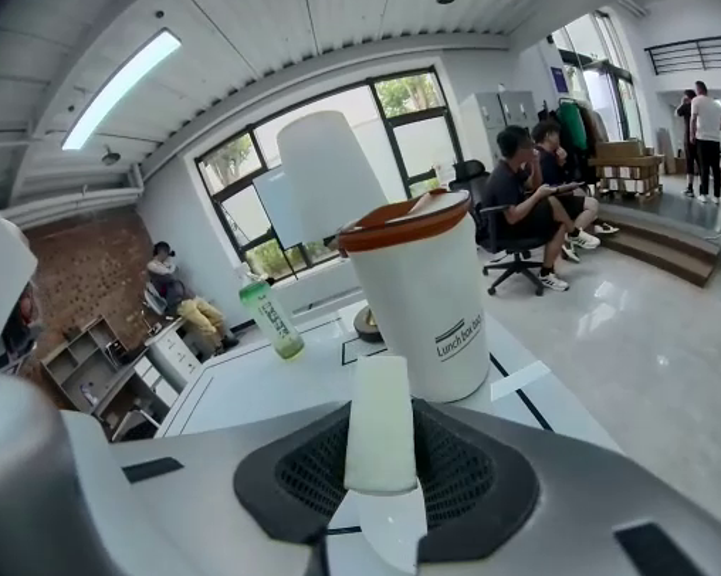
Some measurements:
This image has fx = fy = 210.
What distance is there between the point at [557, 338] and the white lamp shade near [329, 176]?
The distance is about 152.8 cm.
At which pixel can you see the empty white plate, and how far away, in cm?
I don't see the empty white plate anywhere in the frame.
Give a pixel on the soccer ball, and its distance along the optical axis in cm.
No soccer ball in view, so I can't say.
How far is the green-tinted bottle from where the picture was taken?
Around 41.6 cm.
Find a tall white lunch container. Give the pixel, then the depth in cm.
[420, 305], 17.0 cm
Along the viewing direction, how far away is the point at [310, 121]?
It's about 25.7 cm away.
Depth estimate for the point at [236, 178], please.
Around 264.3 cm.
